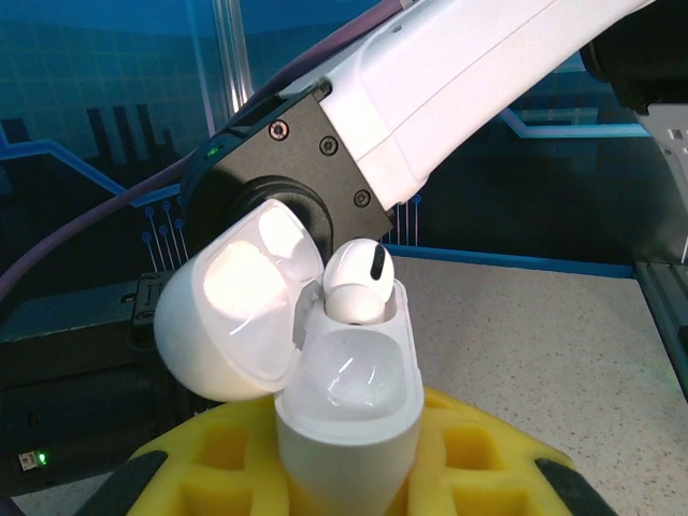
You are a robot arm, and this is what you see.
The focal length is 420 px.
Q: Am I right that the spot at pixel (495, 372) is closer to the camera than the white charging case seen at (350, 414), or not?
A: no
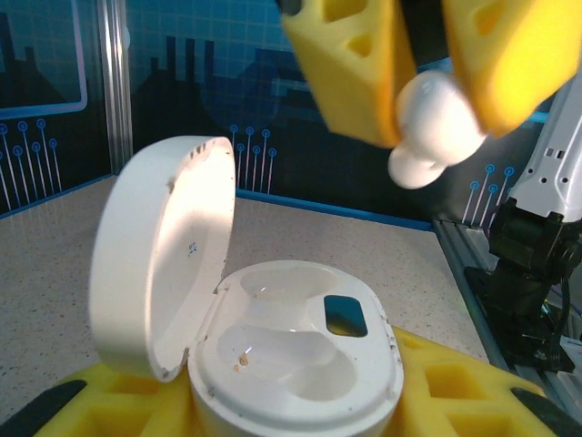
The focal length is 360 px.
Q: Am I right that the earbud seen at (434, 127) is closer to the camera than the spot at pixel (0, 228), or not?
A: yes
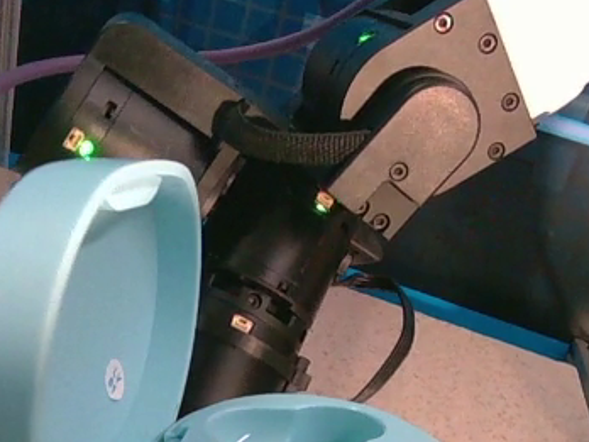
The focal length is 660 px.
Q: Am I right that the spot at pixel (239, 170) is closer to the camera than the spot at pixel (429, 229), or not?
A: yes
